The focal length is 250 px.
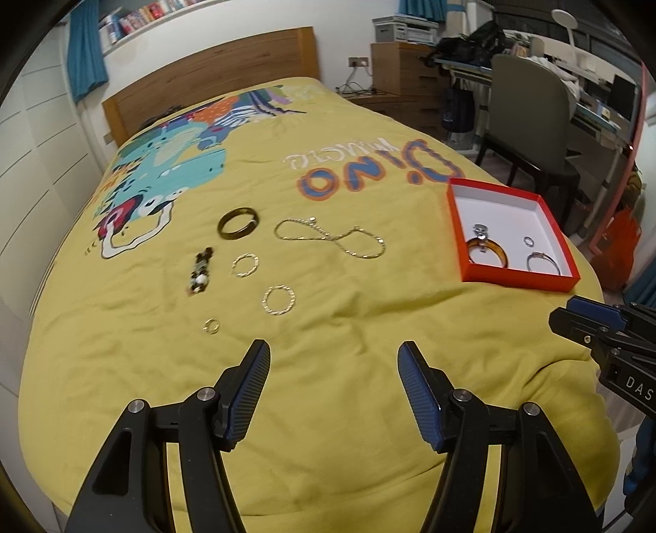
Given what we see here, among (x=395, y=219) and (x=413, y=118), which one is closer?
(x=395, y=219)

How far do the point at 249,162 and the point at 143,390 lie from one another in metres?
0.56

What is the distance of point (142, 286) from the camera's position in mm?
340

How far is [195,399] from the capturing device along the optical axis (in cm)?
6.8

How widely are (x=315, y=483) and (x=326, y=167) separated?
543 mm

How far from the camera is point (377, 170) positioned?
0.47 m

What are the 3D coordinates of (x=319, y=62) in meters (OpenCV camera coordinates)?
(-0.104, -1.586, 1.339)

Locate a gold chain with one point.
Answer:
[332,238]

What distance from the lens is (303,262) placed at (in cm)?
33.7

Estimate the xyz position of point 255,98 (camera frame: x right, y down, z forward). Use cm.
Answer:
(-42.4, -98.1, 106.6)

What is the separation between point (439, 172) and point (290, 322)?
434 mm

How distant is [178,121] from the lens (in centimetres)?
102.0

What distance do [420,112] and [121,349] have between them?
2.05 m

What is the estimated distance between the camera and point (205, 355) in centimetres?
26.6

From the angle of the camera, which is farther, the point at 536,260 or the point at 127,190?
the point at 127,190

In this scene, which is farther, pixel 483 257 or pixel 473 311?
pixel 483 257

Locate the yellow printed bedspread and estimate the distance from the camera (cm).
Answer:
(348, 328), 27.5 cm

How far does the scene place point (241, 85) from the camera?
4.120 feet

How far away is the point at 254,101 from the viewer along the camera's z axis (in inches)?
41.66
